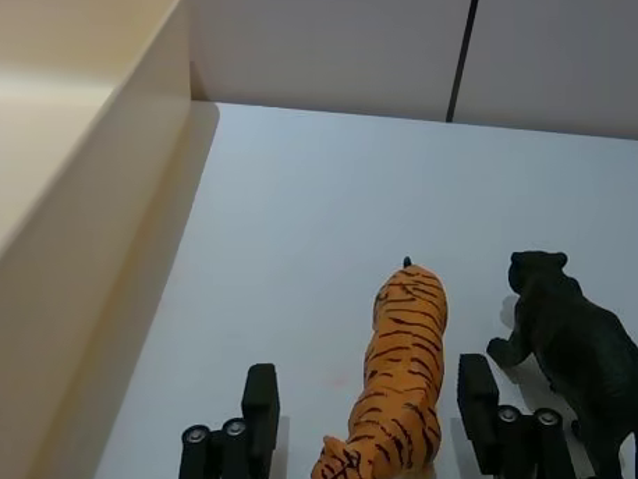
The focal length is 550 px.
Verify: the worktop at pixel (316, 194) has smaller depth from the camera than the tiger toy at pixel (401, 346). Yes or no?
no
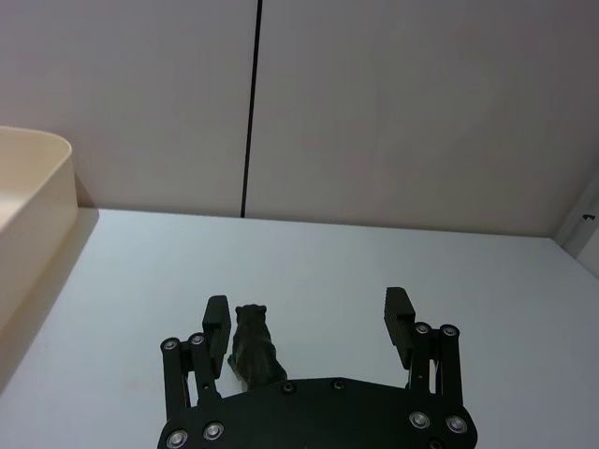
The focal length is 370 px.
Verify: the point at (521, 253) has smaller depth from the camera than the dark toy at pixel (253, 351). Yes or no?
no
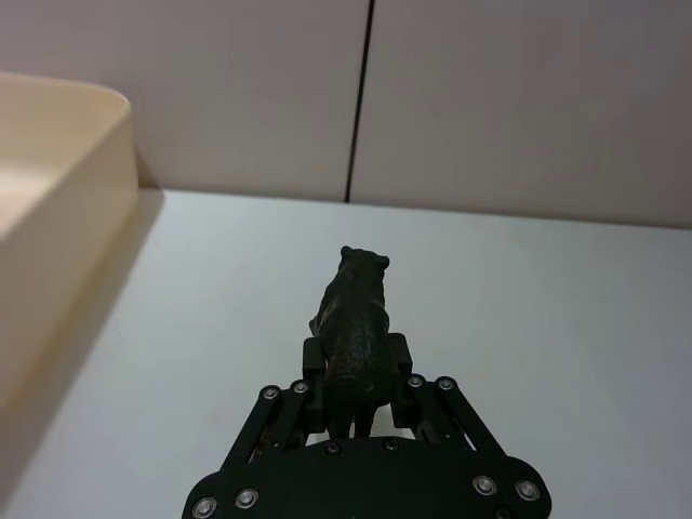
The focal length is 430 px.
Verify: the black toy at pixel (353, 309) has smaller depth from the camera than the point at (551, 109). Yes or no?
yes
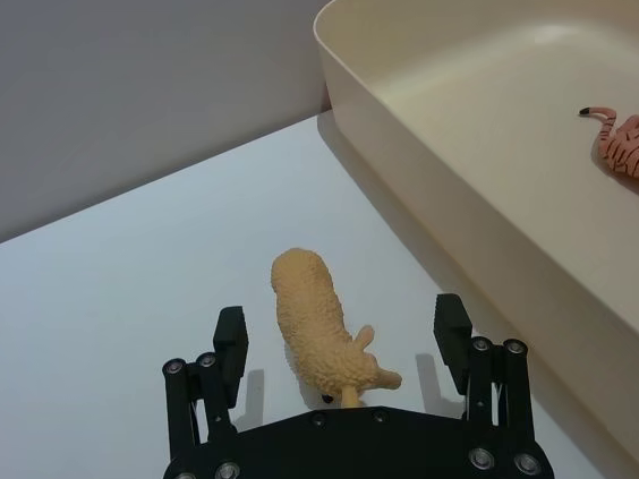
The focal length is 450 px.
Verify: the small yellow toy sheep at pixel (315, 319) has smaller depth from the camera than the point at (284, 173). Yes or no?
yes
